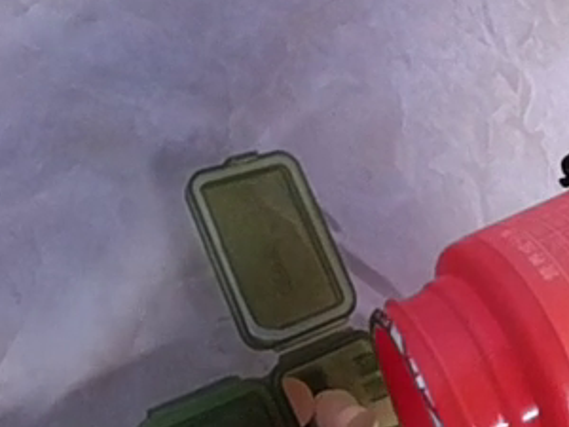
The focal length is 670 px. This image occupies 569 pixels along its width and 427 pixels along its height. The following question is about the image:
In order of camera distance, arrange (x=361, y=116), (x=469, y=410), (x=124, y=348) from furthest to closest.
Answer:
(x=361, y=116) > (x=124, y=348) > (x=469, y=410)

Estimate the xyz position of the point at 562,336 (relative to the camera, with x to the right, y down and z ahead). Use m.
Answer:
(0.040, 0.018, 0.090)

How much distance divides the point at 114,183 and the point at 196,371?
0.048 meters

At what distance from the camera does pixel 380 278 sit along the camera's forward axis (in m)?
0.178

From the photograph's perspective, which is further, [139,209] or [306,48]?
[306,48]

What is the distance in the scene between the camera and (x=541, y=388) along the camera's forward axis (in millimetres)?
90

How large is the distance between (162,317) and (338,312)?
0.039 m

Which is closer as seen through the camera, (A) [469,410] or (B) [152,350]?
(A) [469,410]

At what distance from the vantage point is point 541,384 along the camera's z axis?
0.090 meters

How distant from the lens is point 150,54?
0.574ft

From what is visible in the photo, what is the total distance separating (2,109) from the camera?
5.89 inches

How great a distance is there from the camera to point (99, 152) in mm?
156

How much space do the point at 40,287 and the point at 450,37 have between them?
17.1 cm

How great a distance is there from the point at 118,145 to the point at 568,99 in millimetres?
187

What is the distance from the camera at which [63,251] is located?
0.469 feet

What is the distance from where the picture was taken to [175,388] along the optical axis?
0.142 metres

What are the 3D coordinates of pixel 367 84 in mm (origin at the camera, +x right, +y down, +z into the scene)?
(26, -40, 206)

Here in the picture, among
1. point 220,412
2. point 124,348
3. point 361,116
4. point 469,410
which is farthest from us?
point 361,116

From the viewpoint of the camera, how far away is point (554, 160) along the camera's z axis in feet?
0.770

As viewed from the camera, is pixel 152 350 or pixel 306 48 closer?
pixel 152 350

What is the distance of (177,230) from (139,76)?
0.143 feet

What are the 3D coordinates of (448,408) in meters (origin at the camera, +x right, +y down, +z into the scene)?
(0.024, 0.028, 0.093)

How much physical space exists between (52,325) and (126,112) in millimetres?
58
